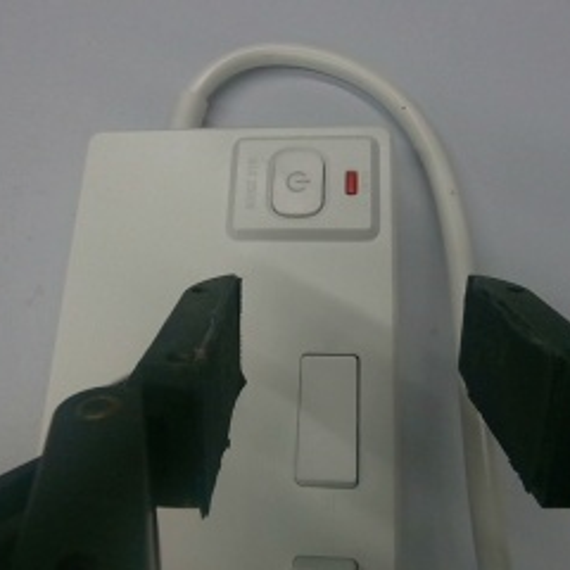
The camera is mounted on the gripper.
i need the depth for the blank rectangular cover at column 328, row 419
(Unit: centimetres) 11.6cm.
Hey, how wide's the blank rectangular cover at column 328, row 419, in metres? 0.014m.
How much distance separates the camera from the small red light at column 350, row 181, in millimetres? 130mm.
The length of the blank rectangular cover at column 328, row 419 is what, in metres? 0.029m.
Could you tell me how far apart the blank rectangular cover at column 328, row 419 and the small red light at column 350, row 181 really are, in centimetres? 5.8cm.
